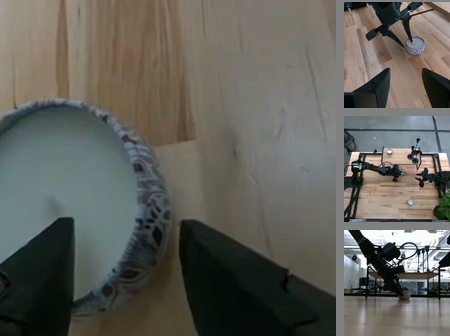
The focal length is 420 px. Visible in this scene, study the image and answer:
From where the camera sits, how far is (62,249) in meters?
0.08

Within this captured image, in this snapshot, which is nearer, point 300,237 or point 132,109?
point 300,237

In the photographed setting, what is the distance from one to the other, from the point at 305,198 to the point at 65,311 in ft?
0.24

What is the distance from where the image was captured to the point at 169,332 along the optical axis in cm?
12.3

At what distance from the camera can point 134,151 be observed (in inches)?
4.04

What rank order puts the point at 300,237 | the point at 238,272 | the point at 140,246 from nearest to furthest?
the point at 238,272, the point at 140,246, the point at 300,237

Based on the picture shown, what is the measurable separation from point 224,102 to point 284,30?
0.095ft

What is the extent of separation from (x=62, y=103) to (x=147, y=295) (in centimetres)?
6.3

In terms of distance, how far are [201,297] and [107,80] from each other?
8.7 cm

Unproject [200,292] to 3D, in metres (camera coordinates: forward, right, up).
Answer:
(0.094, 0.007, -0.028)

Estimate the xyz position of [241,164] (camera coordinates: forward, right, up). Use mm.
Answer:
(131, 21, 1)

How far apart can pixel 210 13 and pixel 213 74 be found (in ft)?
0.07

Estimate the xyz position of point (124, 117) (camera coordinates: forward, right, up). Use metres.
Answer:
(0.145, -0.016, 0.017)

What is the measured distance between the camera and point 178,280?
12.6 cm

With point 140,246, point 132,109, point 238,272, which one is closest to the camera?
point 238,272

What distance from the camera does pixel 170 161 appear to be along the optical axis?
13.6cm

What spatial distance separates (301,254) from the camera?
121 mm

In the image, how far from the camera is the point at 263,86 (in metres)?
0.14

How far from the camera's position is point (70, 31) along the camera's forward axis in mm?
160

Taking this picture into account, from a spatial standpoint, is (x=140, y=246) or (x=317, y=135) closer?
(x=140, y=246)

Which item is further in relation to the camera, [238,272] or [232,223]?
[232,223]

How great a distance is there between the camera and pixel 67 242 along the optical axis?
8.8cm

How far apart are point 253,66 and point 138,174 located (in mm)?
61
